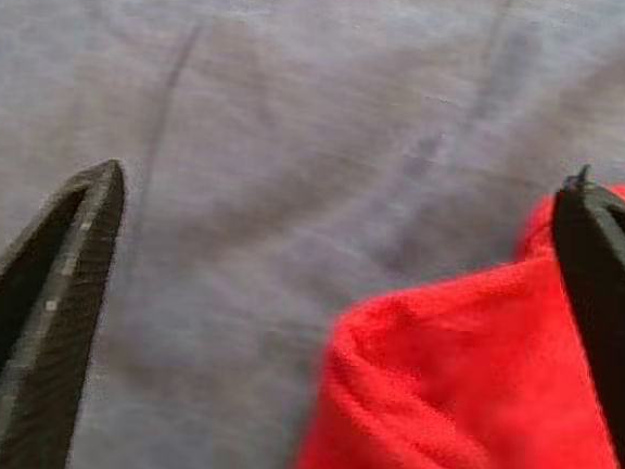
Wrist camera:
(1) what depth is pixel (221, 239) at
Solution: Close to 165 mm.
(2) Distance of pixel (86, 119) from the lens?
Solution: It's 171 mm away.
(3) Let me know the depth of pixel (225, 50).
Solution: Around 181 mm.
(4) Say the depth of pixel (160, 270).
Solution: About 160 mm from the camera.
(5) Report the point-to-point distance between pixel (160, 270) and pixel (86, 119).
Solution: Close to 43 mm.
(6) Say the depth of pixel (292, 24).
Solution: I'd estimate 185 mm.
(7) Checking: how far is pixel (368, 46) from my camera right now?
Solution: The depth is 185 mm.
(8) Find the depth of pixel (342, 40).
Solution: It's 185 mm away.
